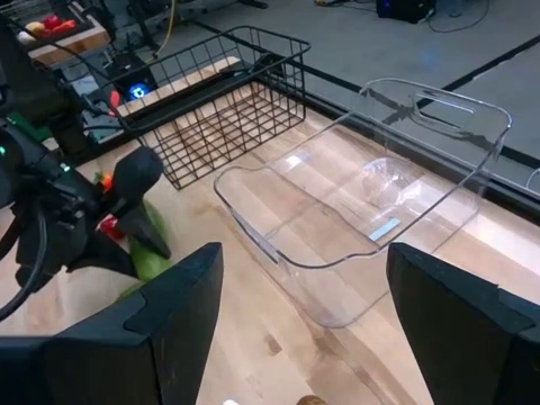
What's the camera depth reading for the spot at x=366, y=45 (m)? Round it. 2.8
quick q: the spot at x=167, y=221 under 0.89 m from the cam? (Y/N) Y.
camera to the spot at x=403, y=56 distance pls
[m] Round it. 2.5
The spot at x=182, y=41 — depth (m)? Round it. 3.7
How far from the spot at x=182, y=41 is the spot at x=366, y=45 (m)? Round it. 1.9
